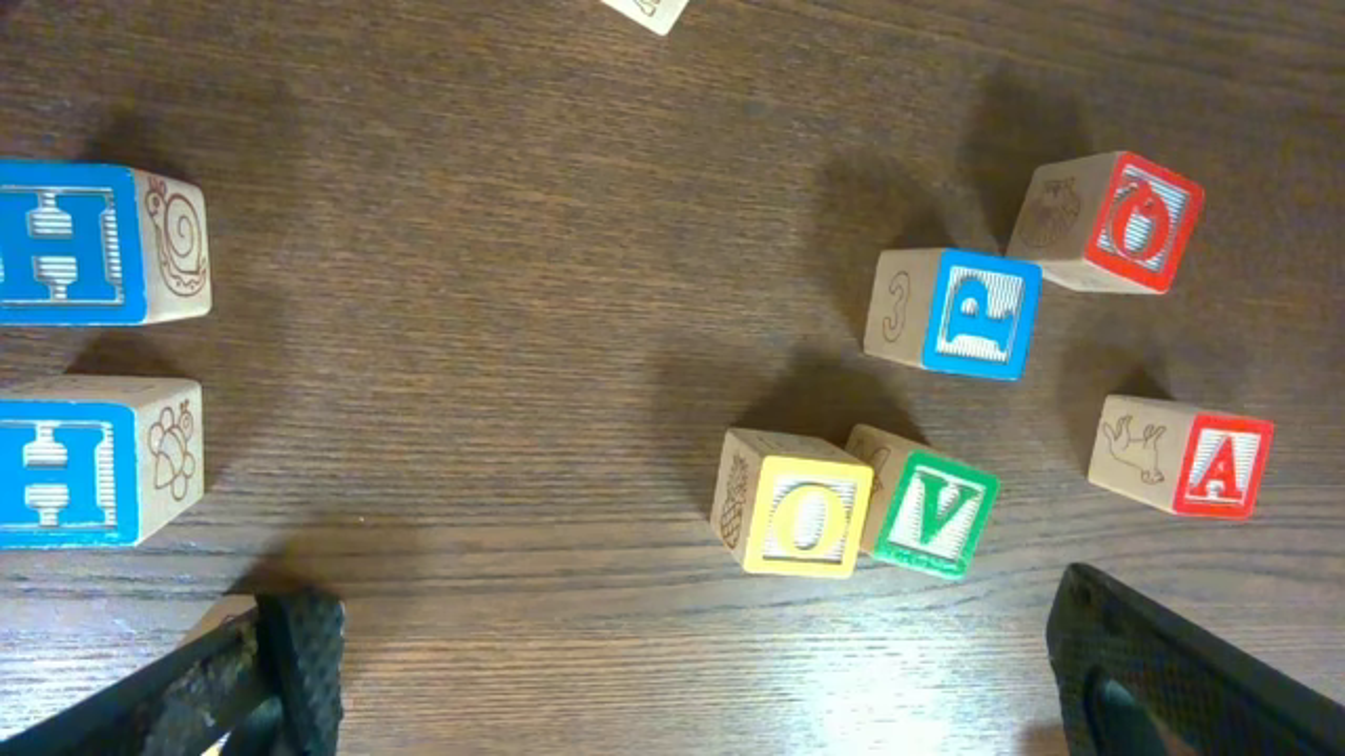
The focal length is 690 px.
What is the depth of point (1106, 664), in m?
0.076
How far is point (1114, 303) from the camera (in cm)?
21.6
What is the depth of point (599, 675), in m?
0.197
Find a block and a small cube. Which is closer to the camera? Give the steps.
Block: at (106, 248), depth ≈ 12.9 cm
Small cube: at (1180, 454), depth ≈ 19.3 cm
Comparison: 12.9 < 19.3
Answer: block
